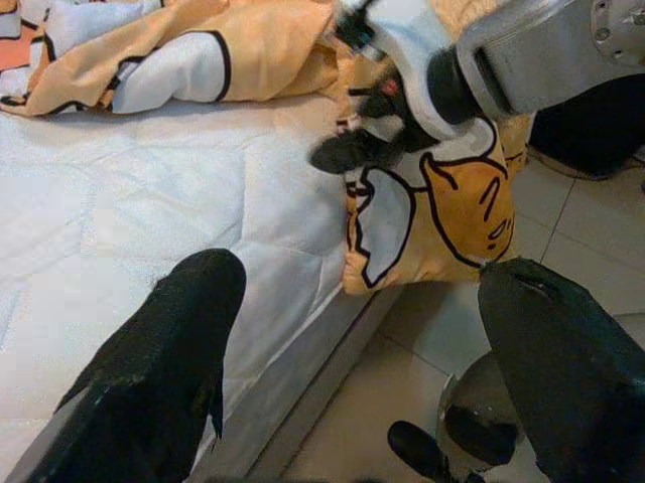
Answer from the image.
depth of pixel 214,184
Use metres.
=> approximately 0.340 m
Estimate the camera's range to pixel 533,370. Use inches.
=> approximately 3.1 in
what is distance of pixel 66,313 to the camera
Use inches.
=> approximately 10.4 in
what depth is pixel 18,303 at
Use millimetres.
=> approximately 263 mm
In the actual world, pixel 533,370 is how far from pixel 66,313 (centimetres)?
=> approximately 28.1 cm
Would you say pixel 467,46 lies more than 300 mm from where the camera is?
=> no
